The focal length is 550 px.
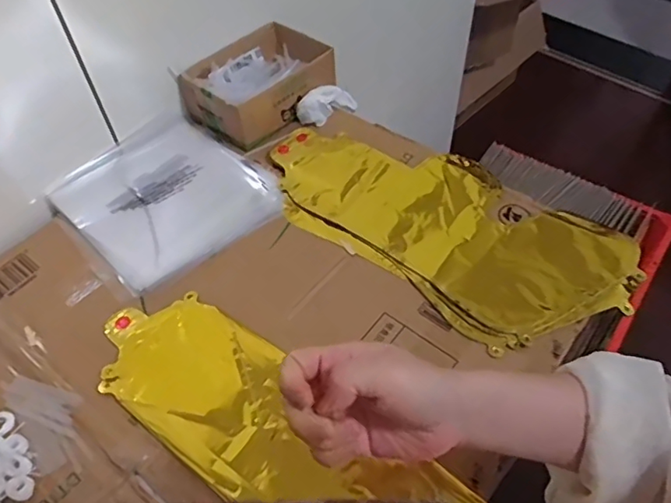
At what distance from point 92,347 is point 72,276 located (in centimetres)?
10.4

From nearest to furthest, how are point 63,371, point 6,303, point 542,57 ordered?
point 63,371, point 6,303, point 542,57

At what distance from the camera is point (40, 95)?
2.120 ft

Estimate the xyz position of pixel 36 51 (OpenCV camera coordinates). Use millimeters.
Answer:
(-342, -229, 629)

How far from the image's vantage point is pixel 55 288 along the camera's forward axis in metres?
0.61

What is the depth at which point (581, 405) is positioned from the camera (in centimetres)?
36.3

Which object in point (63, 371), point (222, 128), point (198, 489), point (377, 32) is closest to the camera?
point (198, 489)

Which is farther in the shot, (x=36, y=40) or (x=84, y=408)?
(x=36, y=40)

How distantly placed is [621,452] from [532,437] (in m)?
0.07

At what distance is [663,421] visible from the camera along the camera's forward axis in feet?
1.21

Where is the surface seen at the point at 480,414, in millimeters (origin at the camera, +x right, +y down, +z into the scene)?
(86, 96, 325)

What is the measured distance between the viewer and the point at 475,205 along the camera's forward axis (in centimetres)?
67.4

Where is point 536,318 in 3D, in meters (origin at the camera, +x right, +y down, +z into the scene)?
(0.212, 0.070, 0.580)

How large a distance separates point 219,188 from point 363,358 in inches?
17.82

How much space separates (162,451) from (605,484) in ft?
1.19

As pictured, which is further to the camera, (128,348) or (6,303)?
(6,303)

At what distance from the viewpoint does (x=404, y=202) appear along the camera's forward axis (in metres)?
0.67

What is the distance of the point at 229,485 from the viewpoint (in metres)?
0.48

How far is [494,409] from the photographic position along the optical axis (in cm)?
33.2

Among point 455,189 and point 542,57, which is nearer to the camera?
point 455,189

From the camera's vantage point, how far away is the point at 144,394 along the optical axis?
1.692ft

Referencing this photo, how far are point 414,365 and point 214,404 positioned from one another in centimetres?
26.6

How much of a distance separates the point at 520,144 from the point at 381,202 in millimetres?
1877
